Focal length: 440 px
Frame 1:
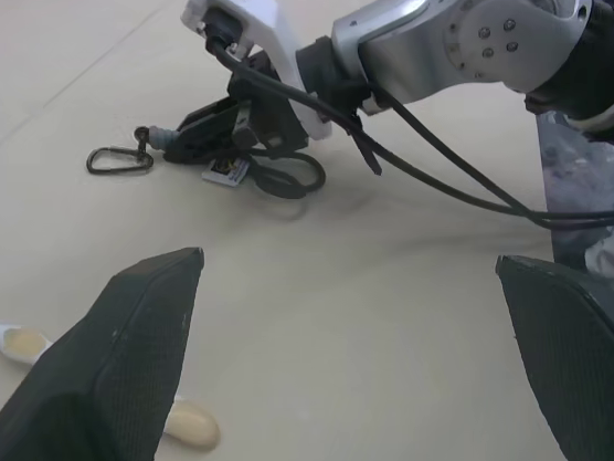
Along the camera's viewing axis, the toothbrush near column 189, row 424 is 21.0 cm out.
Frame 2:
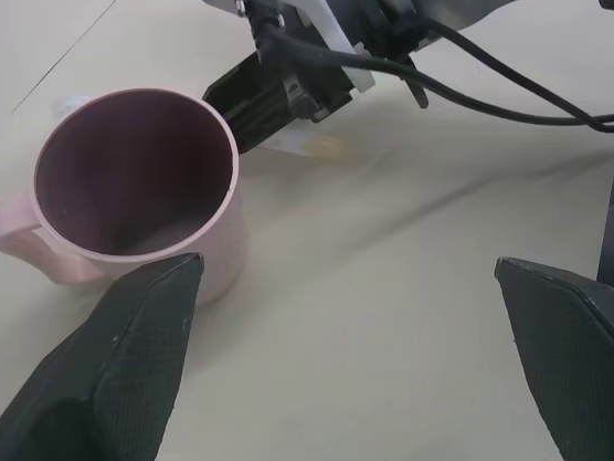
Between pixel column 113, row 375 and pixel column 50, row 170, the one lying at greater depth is pixel column 50, row 170.
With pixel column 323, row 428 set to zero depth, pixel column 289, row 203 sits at 5.1 cm.
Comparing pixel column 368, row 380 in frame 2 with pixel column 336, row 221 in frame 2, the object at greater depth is pixel column 336, row 221 in frame 2.
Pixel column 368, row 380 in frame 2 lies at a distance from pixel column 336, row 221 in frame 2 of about 9.9 cm.
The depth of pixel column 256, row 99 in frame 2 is 25.5 cm.
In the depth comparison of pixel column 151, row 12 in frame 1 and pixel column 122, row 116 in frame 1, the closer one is pixel column 122, row 116 in frame 1.
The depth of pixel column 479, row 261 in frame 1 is 28.4 cm.
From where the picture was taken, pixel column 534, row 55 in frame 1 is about 23.5 cm away.
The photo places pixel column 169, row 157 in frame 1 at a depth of 32.2 cm.
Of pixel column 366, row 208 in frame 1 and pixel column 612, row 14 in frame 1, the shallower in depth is pixel column 612, row 14 in frame 1.
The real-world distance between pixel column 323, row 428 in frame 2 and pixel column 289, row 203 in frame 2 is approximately 13.6 cm.
